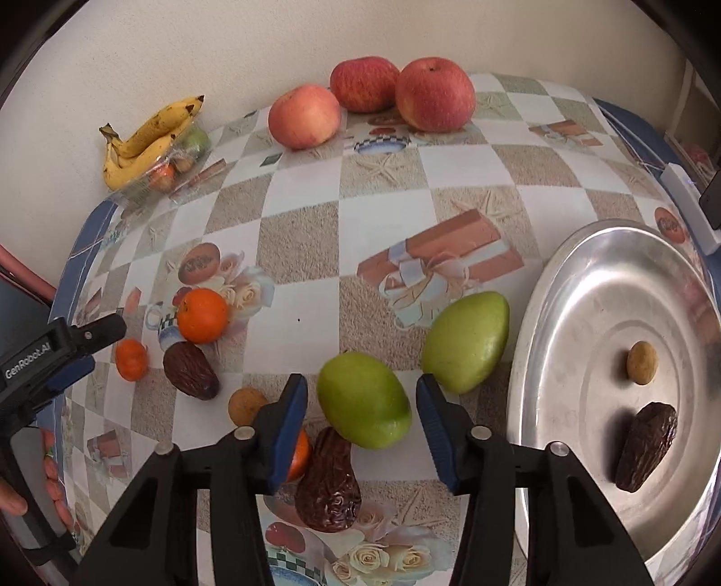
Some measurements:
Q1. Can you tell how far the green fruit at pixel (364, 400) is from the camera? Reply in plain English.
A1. Maybe 11.2 cm.

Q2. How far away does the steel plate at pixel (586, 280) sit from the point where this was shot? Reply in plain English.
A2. Its depth is about 12.8 cm.

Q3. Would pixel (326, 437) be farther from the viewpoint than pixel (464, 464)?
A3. Yes

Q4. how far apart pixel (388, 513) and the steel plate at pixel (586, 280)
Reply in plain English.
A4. roughly 17.8 cm

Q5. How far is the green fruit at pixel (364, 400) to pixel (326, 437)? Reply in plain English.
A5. 3.4 cm or so.

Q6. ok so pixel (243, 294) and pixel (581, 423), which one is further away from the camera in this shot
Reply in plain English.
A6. The farther one is pixel (243, 294).

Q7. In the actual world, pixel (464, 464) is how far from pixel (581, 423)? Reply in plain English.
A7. 10.9 cm

